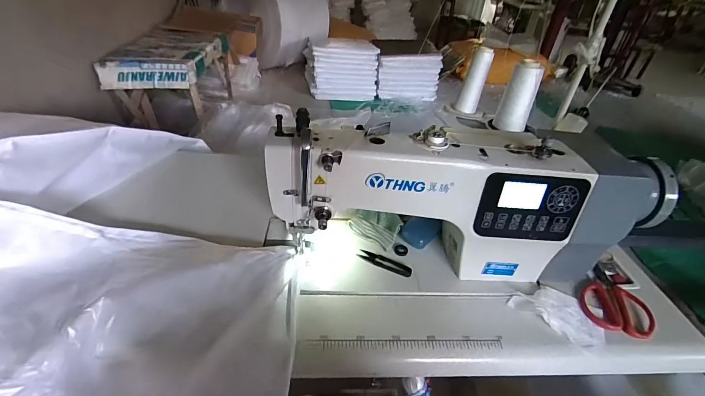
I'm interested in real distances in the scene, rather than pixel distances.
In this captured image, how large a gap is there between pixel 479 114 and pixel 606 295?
53.9 cm

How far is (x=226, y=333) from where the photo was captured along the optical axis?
484 millimetres

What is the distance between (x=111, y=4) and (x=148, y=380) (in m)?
2.414

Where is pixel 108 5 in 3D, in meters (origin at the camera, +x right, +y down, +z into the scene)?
(-1.414, -1.119, 2.033)

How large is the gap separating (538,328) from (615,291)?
183 millimetres

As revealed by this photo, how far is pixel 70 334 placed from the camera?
17.39 inches

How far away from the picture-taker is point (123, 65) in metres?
1.964

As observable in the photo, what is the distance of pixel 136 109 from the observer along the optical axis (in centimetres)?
215.3

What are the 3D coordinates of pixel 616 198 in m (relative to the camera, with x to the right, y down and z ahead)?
(0.421, 0.001, 0.547)

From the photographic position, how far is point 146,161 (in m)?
0.780

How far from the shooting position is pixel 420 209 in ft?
1.659

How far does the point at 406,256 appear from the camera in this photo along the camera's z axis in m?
0.635

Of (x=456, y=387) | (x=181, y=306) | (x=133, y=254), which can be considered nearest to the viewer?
(x=181, y=306)

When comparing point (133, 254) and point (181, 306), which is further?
point (133, 254)

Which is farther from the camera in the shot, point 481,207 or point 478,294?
point 478,294

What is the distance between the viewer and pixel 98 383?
0.426 metres

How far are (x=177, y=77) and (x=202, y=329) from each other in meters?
1.905

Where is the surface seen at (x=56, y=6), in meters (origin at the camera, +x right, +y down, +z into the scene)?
(-1.429, -0.925, 1.699)

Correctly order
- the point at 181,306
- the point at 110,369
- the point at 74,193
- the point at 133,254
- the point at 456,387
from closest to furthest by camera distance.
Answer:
the point at 110,369 < the point at 181,306 < the point at 133,254 < the point at 74,193 < the point at 456,387

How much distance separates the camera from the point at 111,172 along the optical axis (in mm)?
717

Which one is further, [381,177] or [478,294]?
[478,294]

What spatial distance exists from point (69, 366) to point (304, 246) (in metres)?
0.341

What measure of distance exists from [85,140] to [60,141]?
0.043 meters
